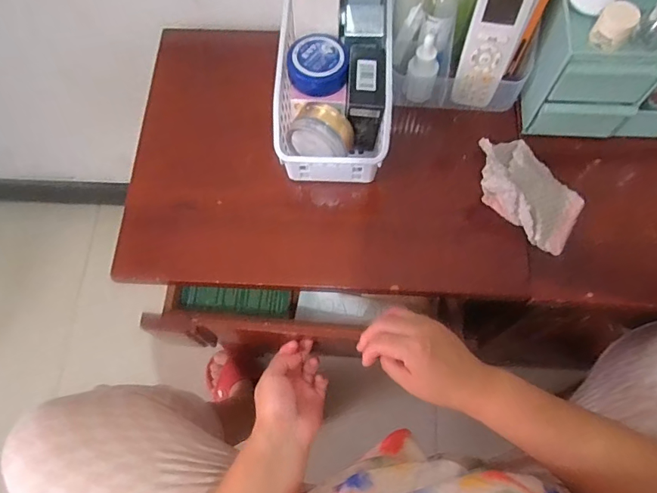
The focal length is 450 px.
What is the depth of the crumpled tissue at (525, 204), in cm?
50.4
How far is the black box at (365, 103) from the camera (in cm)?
50.9
